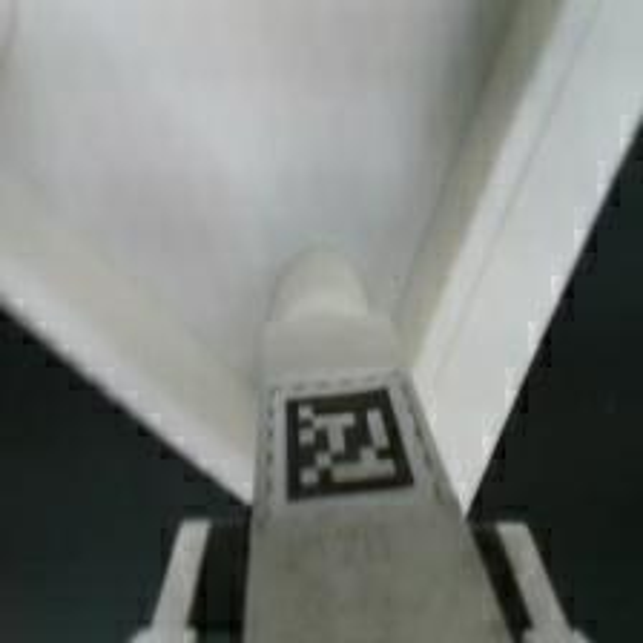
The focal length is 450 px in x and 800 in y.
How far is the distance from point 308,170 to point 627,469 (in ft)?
0.424

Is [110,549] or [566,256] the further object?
[110,549]

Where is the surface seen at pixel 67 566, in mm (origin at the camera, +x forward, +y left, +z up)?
(156, 88, -48)

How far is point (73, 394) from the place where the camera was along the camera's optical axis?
144 millimetres

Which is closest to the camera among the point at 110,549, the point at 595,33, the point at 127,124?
the point at 595,33

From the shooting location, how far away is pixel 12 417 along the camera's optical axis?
0.474 ft

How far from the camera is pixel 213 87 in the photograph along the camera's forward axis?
130 mm

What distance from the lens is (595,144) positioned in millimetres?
112

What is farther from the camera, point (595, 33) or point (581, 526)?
point (581, 526)

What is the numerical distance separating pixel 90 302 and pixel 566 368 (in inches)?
5.81

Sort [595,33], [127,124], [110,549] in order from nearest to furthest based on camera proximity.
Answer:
[595,33] → [127,124] → [110,549]

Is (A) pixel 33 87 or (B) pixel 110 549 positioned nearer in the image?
(A) pixel 33 87

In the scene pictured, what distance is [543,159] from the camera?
0.112 m

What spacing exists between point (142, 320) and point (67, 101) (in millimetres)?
40

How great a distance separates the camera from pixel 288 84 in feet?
0.430

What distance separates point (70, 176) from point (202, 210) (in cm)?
3.7

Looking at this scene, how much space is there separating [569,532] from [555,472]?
1.6 centimetres

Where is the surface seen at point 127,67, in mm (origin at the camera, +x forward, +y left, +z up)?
(127, 55, 39)

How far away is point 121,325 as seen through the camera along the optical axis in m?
0.121

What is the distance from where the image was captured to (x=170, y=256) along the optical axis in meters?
0.138

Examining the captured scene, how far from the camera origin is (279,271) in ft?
0.464

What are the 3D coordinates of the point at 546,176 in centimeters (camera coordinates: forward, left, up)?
(11.3, -5.5, 2.0)

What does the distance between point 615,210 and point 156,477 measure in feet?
0.515
